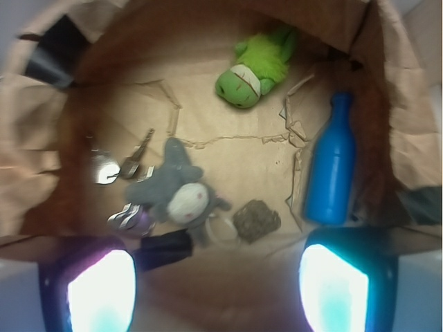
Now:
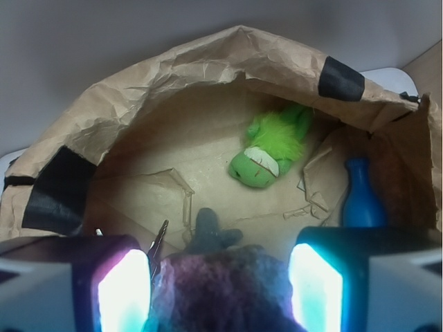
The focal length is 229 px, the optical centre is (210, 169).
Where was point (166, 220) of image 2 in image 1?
[152, 129]
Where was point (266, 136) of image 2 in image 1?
[252, 53]
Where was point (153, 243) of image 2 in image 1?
[137, 147]
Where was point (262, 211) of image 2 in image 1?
[242, 133]
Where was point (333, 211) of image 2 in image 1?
[310, 141]
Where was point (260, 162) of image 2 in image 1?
[242, 76]
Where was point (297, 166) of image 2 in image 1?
[282, 94]
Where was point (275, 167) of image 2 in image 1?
[256, 84]
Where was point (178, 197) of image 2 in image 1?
[166, 109]
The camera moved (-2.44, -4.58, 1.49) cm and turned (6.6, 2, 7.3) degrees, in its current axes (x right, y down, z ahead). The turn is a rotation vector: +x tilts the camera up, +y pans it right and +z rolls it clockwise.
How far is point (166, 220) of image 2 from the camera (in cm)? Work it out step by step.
Match in image 1: (152, 129)
Lens distortion: small
With the camera's turn undone = (152, 129) rotated by (-6.6, -2, -7.3) degrees = (141, 164)
Parallax in y = 164 − 220 = -56 px
Pixels from centre = 164 − 169 = -5 px
Depth = (focal length × move down − pixels from centre × move ahead) / parallax = (229 × (-4.58) − (-5) × 1.49) / (-56) = (-1048.82 − (-7.45)) / (-56) = -1041.37 / (-56) = 18.6 cm
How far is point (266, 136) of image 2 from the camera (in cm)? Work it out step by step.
Match in image 1: (252, 53)
Lens distortion: small
With the camera's turn undone = (252, 53) rotated by (-6.6, -2, -7.3) degrees = (229, 81)
Parallax in y = 81 − 136 = -55 px
Pixels from centre = 81 − 169 = -88 px
Depth = (focal length × move down − pixels from centre × move ahead) / parallax = (229 × (-4.58) − (-88) × 1.49) / (-55) = (-1048.82 − (-131.12)) / (-55) = -917.7 / (-55) = 16.7 cm
